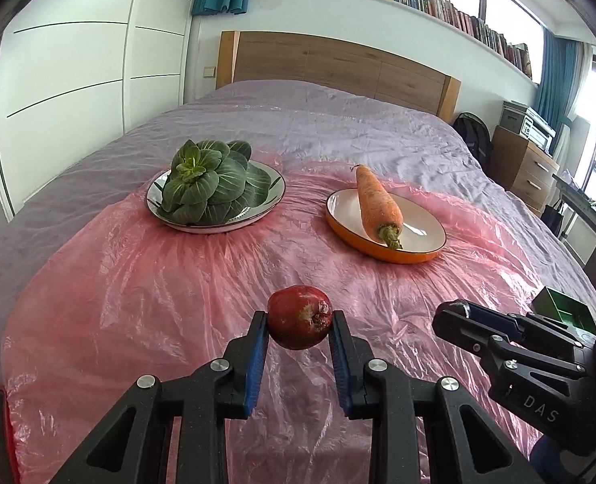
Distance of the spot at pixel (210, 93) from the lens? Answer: 1.030 metres.
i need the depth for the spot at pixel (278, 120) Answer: 0.715 metres.
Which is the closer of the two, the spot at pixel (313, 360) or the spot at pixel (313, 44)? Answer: The spot at pixel (313, 360).
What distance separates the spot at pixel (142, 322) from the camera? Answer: 0.149 metres.
